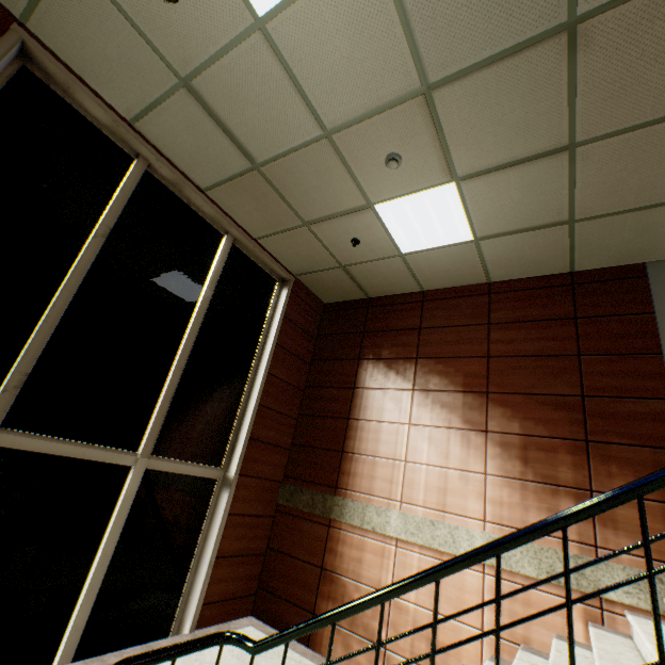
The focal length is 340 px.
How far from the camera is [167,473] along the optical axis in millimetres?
4076

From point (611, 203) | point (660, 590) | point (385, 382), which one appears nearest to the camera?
point (660, 590)

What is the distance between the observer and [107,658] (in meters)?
3.22

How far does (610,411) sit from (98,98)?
630 cm

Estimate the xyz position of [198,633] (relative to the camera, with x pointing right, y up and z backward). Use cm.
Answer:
(-158, -355, -400)

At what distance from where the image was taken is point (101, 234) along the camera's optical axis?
3.58m

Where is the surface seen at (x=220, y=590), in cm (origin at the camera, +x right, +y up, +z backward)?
(-145, -333, -437)

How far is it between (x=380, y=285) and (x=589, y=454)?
354 centimetres

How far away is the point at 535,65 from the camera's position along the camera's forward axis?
2.57 m

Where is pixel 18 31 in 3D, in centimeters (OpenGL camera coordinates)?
(-274, 263, -300)

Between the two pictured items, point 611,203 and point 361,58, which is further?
point 611,203

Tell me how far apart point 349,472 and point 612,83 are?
4932 millimetres

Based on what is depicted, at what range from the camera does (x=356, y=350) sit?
583 cm

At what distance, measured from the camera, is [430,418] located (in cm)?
466

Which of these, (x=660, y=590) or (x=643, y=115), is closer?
(x=643, y=115)

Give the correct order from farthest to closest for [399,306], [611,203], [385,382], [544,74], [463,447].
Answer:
[399,306]
[385,382]
[463,447]
[611,203]
[544,74]

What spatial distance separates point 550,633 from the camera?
3189 millimetres

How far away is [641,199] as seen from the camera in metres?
3.39

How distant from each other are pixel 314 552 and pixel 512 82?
18.5 ft

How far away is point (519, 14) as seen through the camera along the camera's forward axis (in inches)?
91.9

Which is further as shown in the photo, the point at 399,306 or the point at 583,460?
the point at 399,306

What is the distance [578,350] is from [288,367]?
13.3 feet

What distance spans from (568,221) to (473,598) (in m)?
4.22
